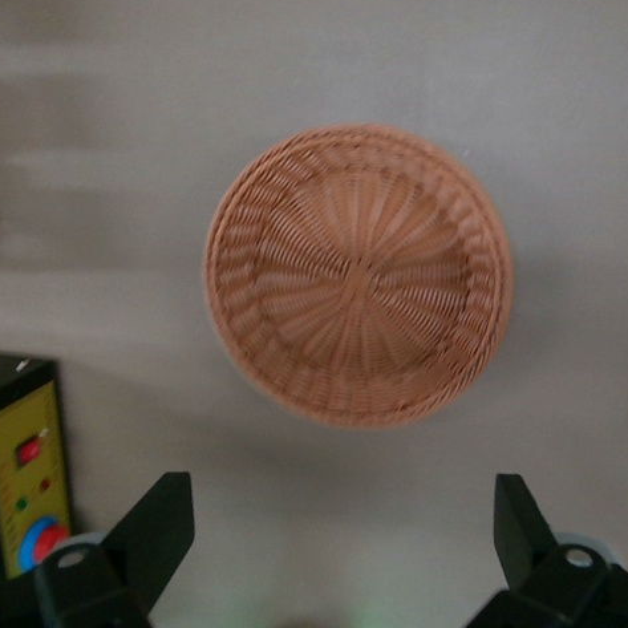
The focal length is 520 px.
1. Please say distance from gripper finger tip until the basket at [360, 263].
0.376 metres
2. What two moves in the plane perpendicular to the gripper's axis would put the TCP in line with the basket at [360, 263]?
0.012 metres to the left, then 0.045 metres up
